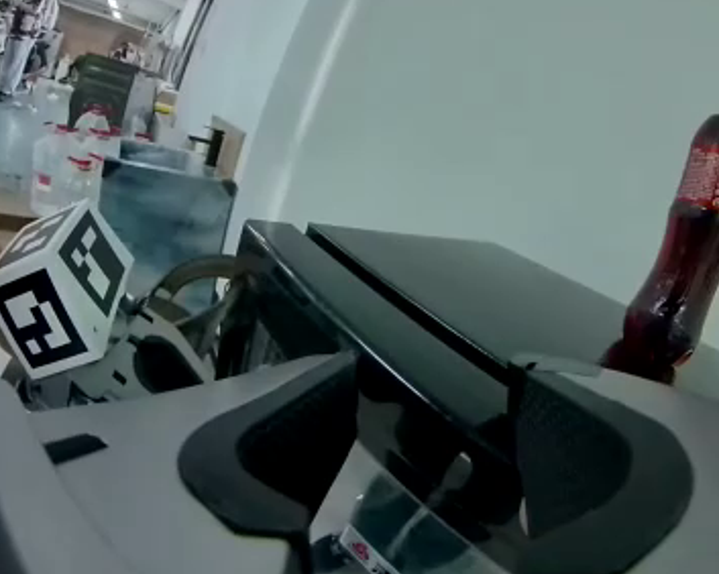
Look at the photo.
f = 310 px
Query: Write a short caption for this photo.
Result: A gripper reaches toward a shiny black object in a cluttered workspace.
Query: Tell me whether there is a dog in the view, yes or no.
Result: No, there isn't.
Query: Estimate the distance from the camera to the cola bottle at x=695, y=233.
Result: 12.3 centimetres.
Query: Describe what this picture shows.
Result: A gripper's two dark-padded fingers are in front of a glossy black appliance-like object, with a bottle of dark liquid on the right and a cube with black-and-white markers on the left.
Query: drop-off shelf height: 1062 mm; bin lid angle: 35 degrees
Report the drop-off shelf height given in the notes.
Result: The drop-off shelf height is 1062 mm.
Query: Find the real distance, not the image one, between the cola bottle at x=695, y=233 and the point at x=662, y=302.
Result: 5.2 centimetres.
